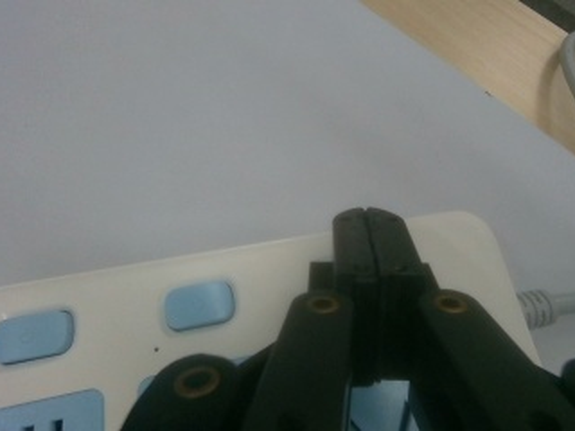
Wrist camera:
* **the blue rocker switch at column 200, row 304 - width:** 1.2 cm
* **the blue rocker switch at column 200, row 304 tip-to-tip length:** 1.8 cm
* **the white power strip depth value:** 10.2 cm
